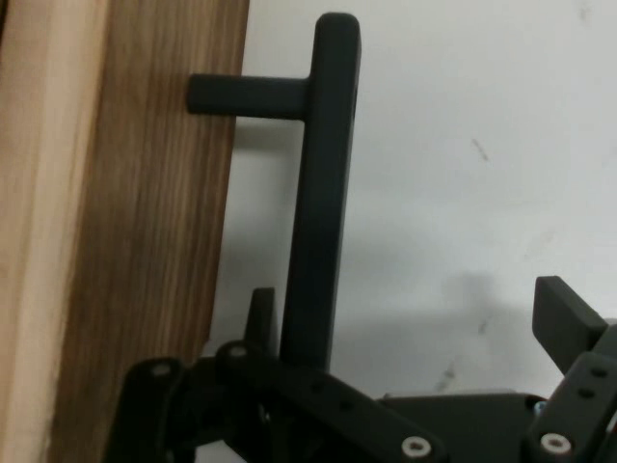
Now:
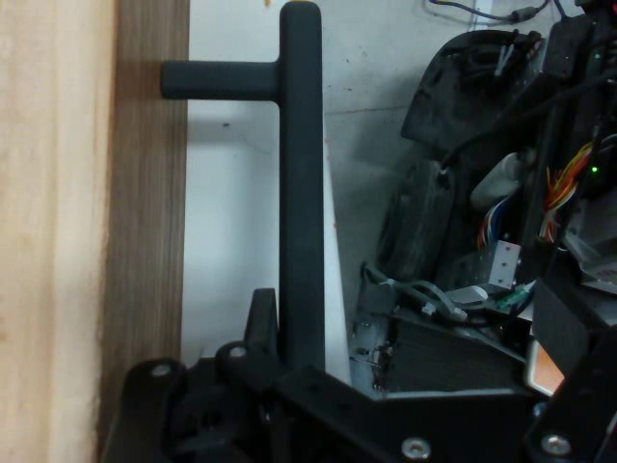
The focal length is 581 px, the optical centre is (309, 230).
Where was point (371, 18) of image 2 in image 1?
out of view
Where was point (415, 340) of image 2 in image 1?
out of view
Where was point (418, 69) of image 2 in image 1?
out of view
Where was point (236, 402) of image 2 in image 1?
moved
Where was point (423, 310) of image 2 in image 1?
out of view
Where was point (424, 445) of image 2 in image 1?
on the gripper
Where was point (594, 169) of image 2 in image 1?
out of view
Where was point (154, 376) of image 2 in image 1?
on the gripper
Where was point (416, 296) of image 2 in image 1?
out of view
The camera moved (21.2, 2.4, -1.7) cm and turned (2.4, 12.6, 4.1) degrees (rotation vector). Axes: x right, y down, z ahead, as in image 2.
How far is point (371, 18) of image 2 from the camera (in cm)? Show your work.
In image 1: out of view, so can't triangulate
Estimated depth ≈ 82.4 cm
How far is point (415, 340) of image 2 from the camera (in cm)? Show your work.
In image 1: out of view, so can't triangulate
Estimated depth ≈ 62.3 cm
